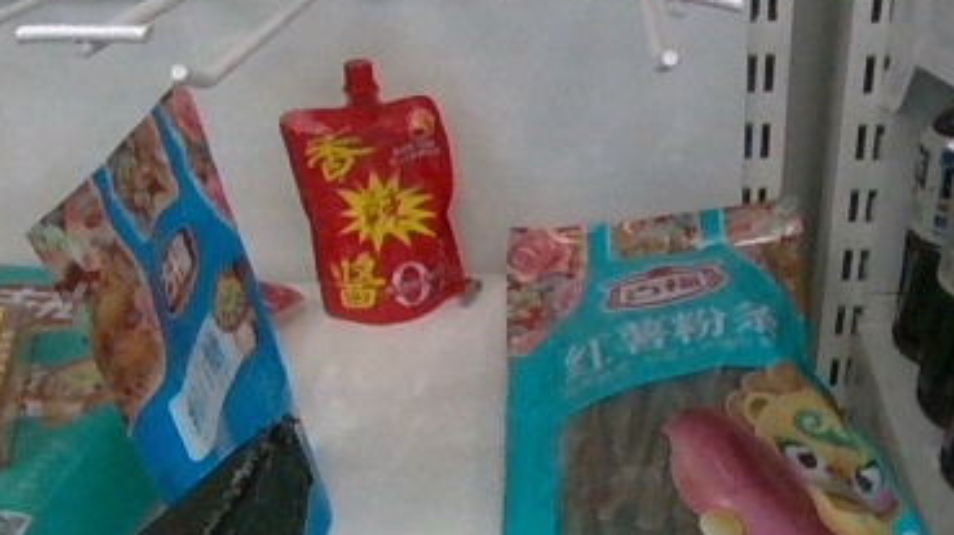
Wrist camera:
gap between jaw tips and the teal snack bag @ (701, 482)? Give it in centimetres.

~39.3 cm.

